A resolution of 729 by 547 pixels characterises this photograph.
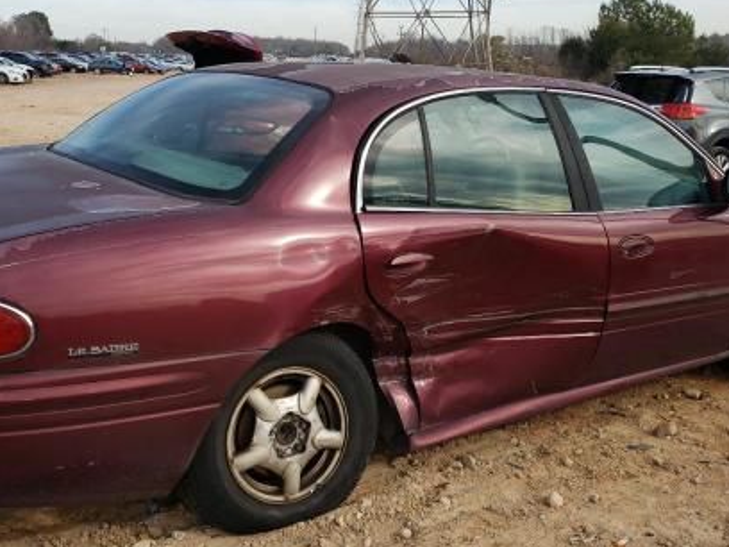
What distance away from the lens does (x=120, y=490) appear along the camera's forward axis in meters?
2.71

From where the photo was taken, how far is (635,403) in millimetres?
4386

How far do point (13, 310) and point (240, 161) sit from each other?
0.95m

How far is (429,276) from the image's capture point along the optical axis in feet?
10.3

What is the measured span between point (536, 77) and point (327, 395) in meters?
1.66

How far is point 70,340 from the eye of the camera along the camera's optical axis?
97.1 inches

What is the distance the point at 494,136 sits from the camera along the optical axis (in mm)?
3495

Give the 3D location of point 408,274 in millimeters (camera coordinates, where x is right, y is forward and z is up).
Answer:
(142, 3101, -3)

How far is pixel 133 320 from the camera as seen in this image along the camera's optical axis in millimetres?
2537

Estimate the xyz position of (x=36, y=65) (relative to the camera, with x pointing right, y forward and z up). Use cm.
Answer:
(-1922, 5550, 1220)

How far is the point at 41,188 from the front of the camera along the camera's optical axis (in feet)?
9.73

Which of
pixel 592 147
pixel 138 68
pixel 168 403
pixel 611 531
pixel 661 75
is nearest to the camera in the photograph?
pixel 168 403

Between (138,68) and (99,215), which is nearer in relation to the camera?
(99,215)

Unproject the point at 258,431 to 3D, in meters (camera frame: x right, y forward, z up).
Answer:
(-0.33, 2.90, -0.48)

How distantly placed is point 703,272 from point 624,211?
21.1 inches

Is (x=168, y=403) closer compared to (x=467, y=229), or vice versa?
(x=168, y=403)

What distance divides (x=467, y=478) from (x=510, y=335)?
0.56 metres

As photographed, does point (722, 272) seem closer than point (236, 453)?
No

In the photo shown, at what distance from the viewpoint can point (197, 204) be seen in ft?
9.31

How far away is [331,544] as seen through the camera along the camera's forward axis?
300cm

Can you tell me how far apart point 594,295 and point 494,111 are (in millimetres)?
799

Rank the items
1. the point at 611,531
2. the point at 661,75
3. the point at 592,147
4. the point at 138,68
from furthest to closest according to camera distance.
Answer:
the point at 138,68 → the point at 661,75 → the point at 592,147 → the point at 611,531

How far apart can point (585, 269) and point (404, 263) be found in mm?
864
